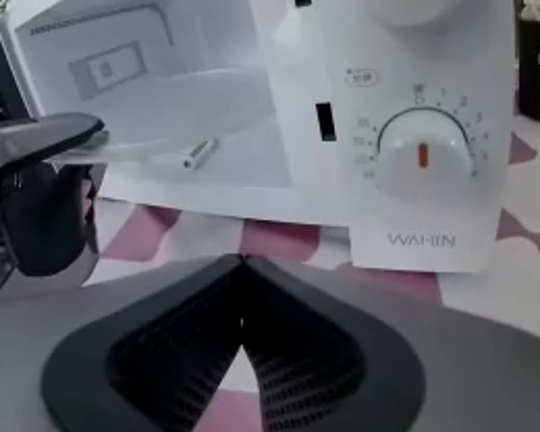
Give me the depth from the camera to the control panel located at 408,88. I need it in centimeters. 11.6
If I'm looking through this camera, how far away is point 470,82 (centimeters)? 10.5
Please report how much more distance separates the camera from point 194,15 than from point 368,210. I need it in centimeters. 24.3
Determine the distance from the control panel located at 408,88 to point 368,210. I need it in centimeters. 7.0
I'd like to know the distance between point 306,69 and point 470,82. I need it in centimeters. 8.4
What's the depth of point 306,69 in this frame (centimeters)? 15.5
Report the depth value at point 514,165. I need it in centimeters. 24.1
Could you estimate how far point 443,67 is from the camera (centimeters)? 10.5
